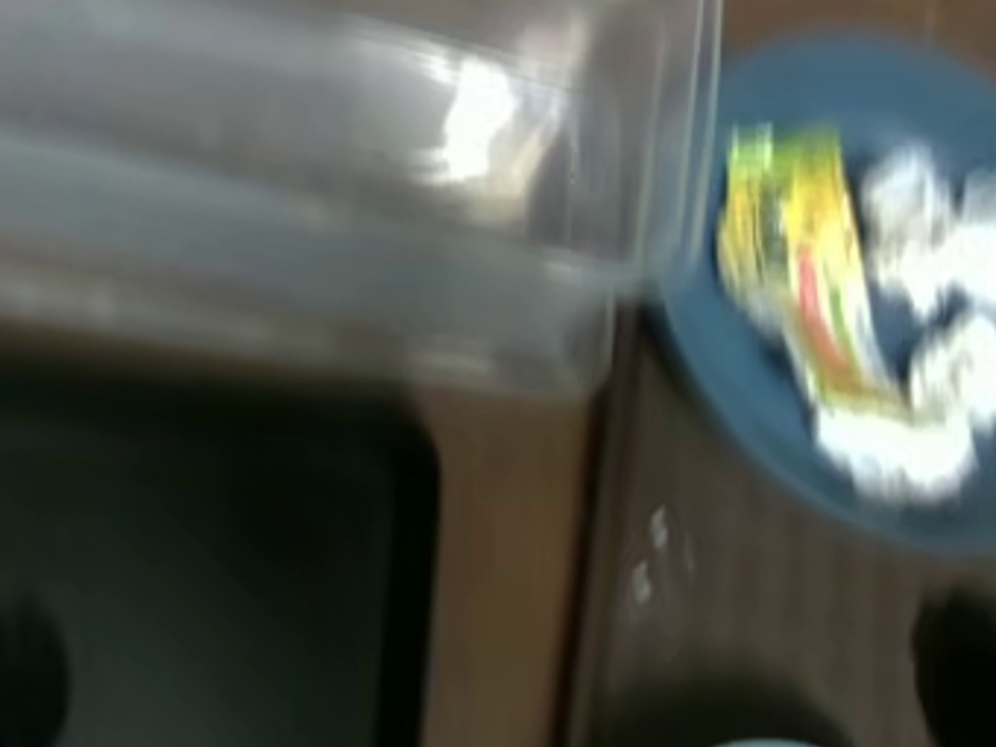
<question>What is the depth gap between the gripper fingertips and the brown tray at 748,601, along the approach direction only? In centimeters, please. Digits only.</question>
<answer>18.1</answer>
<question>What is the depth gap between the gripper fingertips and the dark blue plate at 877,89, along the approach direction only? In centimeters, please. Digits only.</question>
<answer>31.9</answer>
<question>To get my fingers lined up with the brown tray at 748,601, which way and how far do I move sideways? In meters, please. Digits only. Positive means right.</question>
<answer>0.092</answer>
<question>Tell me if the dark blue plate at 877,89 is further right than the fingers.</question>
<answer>Yep</answer>
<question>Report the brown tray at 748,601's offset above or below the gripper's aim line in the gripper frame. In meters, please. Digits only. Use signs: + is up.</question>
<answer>-0.168</answer>
